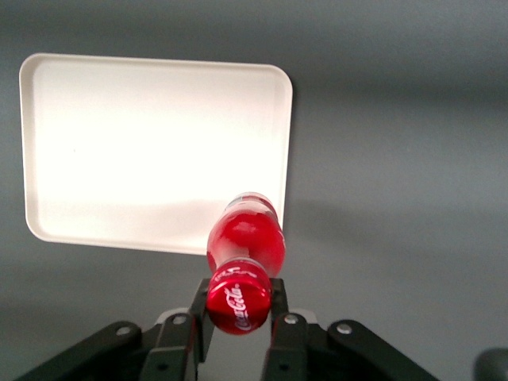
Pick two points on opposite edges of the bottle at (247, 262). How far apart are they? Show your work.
Real size ≈ 4.3 cm
Endpoints: (208, 262), (281, 263)
Apparent size = sqrt((281 - 208)^2 + (263 - 262)^2) = 73 px
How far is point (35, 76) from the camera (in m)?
0.428
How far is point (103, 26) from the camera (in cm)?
41.4
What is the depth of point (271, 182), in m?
0.431
